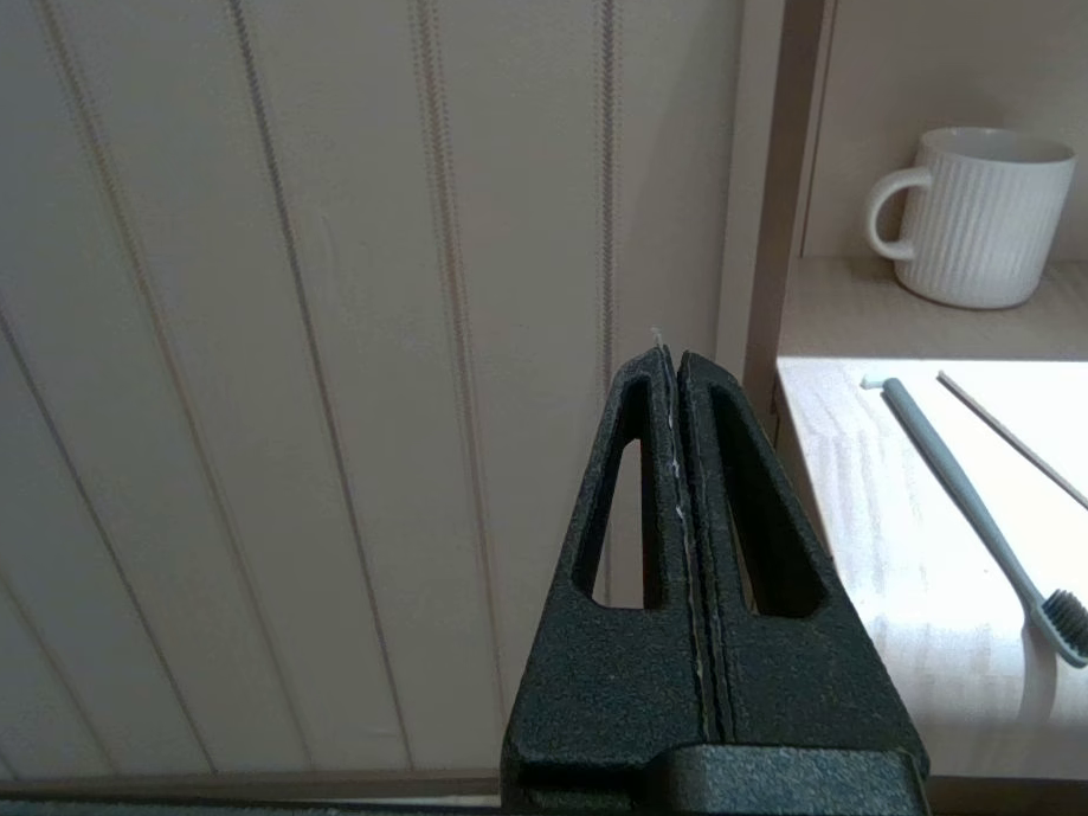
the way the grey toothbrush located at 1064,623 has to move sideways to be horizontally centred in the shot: left.
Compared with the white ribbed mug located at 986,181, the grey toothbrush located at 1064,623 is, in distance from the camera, closer.
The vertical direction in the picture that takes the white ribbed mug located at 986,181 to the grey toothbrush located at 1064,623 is down.
